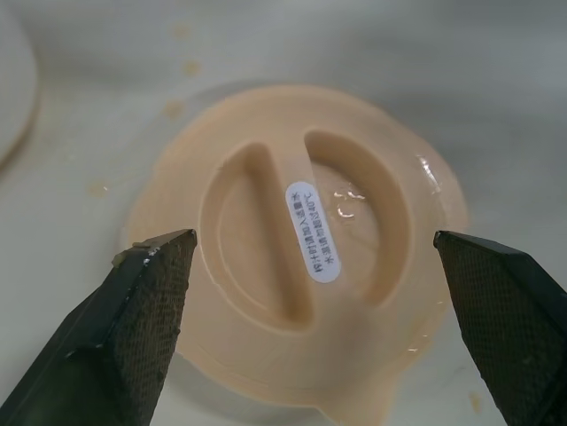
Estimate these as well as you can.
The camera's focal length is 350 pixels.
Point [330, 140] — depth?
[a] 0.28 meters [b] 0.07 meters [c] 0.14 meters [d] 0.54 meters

c

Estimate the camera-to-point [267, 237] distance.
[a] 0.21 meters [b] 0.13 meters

b

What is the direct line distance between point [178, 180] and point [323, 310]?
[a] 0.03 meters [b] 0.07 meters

b

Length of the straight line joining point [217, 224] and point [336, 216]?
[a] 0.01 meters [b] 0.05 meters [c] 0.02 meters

b

